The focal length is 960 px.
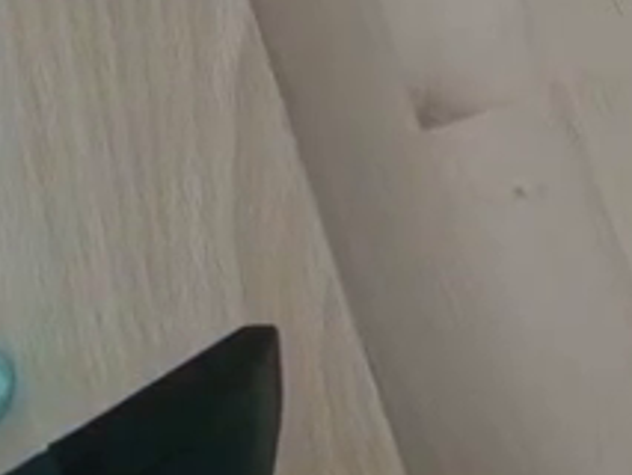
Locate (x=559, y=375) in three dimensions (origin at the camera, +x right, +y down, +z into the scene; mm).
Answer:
(74, 42, 289)

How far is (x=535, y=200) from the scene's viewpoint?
301 mm

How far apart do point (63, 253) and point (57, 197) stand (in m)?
0.01

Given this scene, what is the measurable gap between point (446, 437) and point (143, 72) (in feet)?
0.45

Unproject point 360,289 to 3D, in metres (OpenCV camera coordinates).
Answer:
(0.015, 0.016, 0.300)

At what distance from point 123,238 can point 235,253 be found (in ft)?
0.10

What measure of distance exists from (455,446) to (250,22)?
13.7 cm

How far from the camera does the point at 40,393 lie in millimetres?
256

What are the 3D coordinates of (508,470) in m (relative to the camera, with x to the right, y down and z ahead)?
(0.058, 0.069, 0.284)

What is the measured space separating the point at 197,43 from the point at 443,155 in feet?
0.28

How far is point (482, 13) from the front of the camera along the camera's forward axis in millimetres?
316

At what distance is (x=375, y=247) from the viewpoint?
30.2 cm

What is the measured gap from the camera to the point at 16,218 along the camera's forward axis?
0.27 meters

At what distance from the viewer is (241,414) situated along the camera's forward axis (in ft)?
0.29

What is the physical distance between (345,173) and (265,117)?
49 millimetres

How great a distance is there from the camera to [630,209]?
0.978ft

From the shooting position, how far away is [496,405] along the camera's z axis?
0.947 feet

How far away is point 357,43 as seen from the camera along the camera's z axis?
1.042 ft
